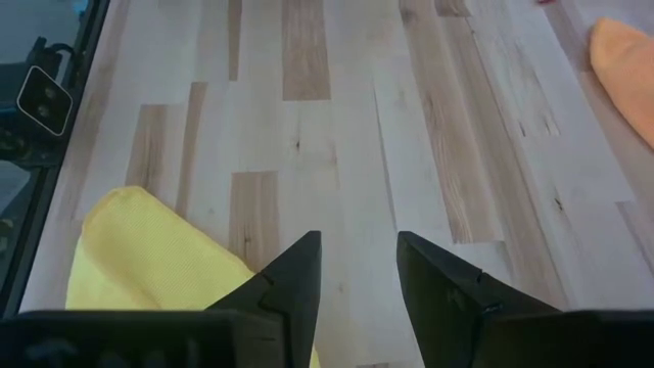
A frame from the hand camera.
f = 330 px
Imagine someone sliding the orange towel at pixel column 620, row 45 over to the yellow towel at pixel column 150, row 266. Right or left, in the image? left
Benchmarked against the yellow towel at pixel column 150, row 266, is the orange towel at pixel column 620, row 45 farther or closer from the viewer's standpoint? farther
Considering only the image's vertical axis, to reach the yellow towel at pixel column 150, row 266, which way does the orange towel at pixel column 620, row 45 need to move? down
